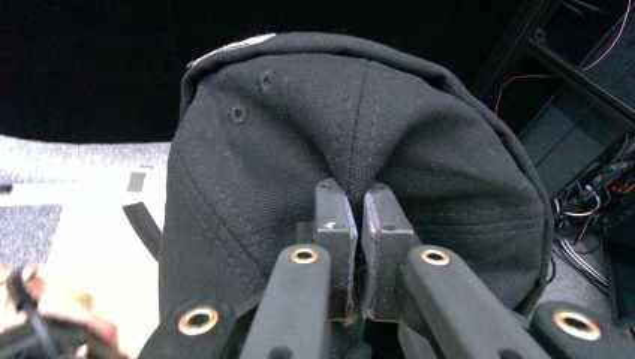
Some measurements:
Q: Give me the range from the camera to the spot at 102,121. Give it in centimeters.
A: approximately 108.8cm
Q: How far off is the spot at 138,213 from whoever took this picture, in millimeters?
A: approximately 455mm
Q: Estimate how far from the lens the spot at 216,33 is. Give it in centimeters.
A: approximately 96.2cm
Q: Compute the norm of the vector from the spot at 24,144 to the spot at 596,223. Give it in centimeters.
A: approximately 240.1cm
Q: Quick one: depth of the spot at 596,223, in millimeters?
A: approximately 1443mm
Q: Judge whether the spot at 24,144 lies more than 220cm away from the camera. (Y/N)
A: N
